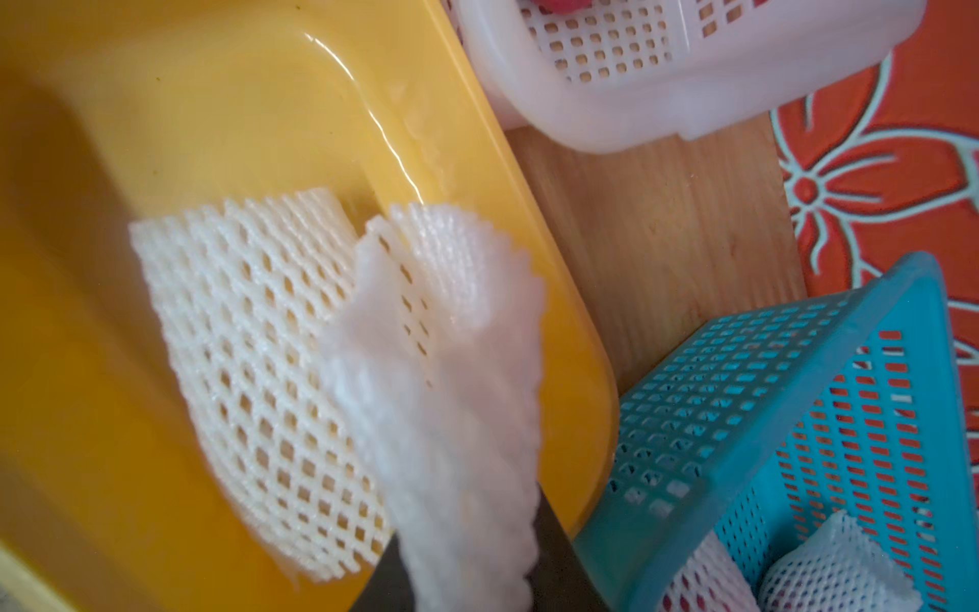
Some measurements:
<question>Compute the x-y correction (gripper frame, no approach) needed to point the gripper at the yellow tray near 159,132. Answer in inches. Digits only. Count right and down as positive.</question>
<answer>-4.9, -3.2</answer>
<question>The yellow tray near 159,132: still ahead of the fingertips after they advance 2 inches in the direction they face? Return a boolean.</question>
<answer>true</answer>
